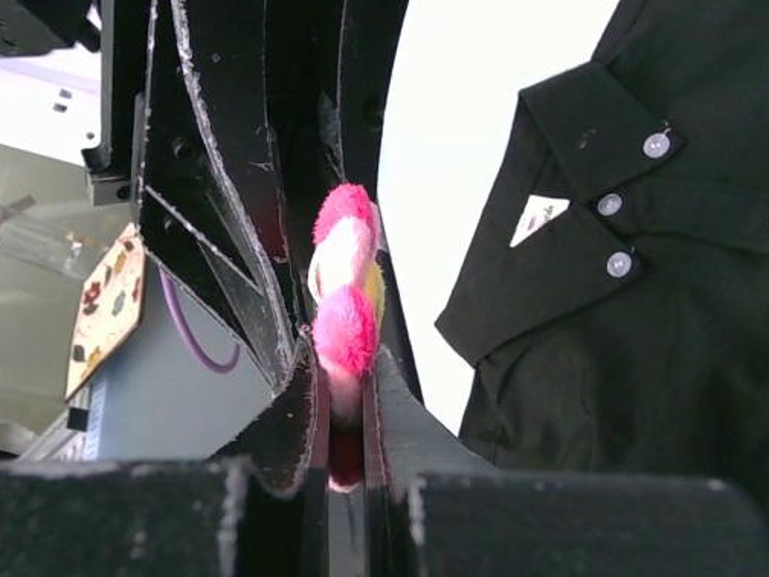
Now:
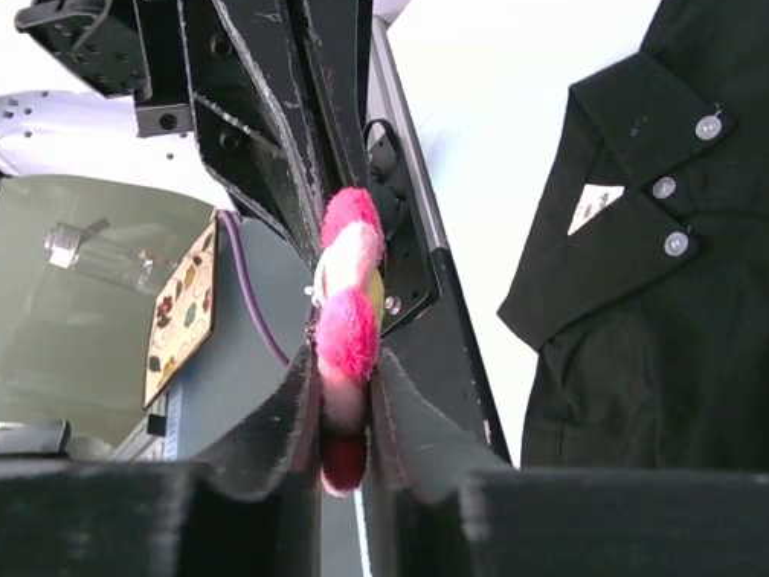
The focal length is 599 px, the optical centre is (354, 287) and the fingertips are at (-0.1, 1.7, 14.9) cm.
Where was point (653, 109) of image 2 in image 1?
[602, 121]
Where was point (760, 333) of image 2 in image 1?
[699, 365]
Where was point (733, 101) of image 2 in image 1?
[681, 120]
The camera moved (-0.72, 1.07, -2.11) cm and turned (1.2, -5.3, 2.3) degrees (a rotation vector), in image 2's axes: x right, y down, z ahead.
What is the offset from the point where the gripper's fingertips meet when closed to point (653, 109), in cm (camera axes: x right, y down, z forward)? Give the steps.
Match in image 1: (602, 121)
Lens distortion: small
Without the rotation = (602, 121) rotated by (-1.2, 5.3, -2.3) degrees = (661, 116)
Disparity in x = 661 - 653 = 8 px, too small to triangulate
Depth: about 31.9 cm
Right of the camera: about 16.1 cm
Down from the camera: about -9.6 cm
From the fingertips = (right, down, depth) - fingertips = (16.1, -9.6, 31.9) - (-0.1, 1.7, 14.9) = (16.2, -11.3, 17.0) cm
Between the fingers? no
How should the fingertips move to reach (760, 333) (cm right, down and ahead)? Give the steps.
Match in image 1: (699, 365)
Lens distortion: small
Without the rotation = (699, 365) rotated by (-1.2, 5.3, -2.3) degrees = (782, 367)
Disparity in y = 367 - 333 = 34 px
Pixels from centre = 367 - 287 = 80 px
Depth = (focal length * move down - pixels from centre * move ahead) / disparity = (599 * 1.07 - 80 * (-2.11)) / 34 = (640.93 - (-168.8)) / 34 = 809.73 / 34 = 23.8 cm
Right of the camera: about 16.4 cm
Down from the camera: about 1.9 cm
From the fingertips = (right, down, depth) - fingertips = (16.4, 1.9, 23.8) - (-0.1, 1.7, 14.9) = (16.5, 0.2, 8.9) cm
Between the fingers? no
